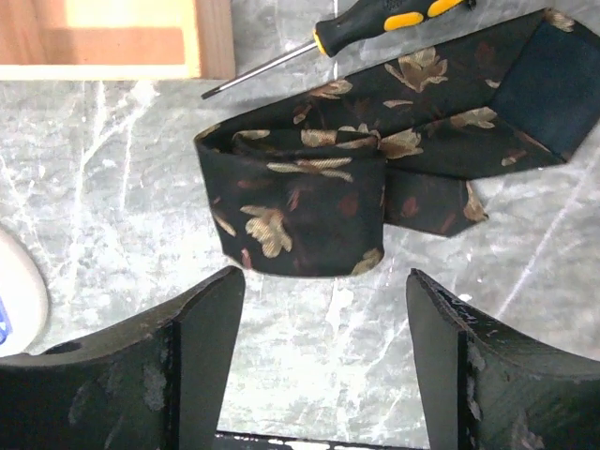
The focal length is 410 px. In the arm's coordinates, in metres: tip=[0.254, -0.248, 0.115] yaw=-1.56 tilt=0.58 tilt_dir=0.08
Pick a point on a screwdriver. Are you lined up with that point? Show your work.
Screwdriver: at (372, 18)
Where the gripper would land: (332, 233)
Error right in the image ≈ 0.017 m
Error up in the image ≈ 0.099 m
Image right, in the arm's axes = (cos(yaw), sin(yaw)) = (cos(-1.56), sin(-1.56)) = (0.011, -1.000)
Image up, in the arm's axes = (-sin(yaw), cos(yaw)) = (1.000, 0.011)
Move = error right × image right + error up × image up = 0.017 × (0.011, -1.000) + 0.099 × (1.000, 0.011) = (0.099, -0.016) m
New position = tip + move = (0.254, -0.248) + (0.099, -0.016) = (0.353, -0.264) m
Distance to move = √(0.099² + (-0.016)²) = 0.100 m
Lined up (within 0.02 m)? 0.100 ≥ 0.02, so no
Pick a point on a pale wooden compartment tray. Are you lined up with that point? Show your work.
Pale wooden compartment tray: at (14, 39)
Where the gripper would land: (332, 233)
Error right in the image ≈ -0.171 m
Error up in the image ≈ 0.090 m
Image right, in the arm's axes = (cos(yaw), sin(yaw)) = (cos(-1.56), sin(-1.56)) = (0.011, -1.000)
Image up, in the arm's axes = (-sin(yaw), cos(yaw)) = (1.000, 0.011)
Move = error right × image right + error up × image up = -0.171 × (0.011, -1.000) + 0.090 × (1.000, 0.011) = (0.088, 0.172) m
New position = tip + move = (0.254, -0.248) + (0.088, 0.172) = (0.342, -0.076) m
Distance to move = √(0.088² + 0.172²) = 0.193 m
Lined up (within 0.02 m)? 0.193 ≥ 0.02, so no
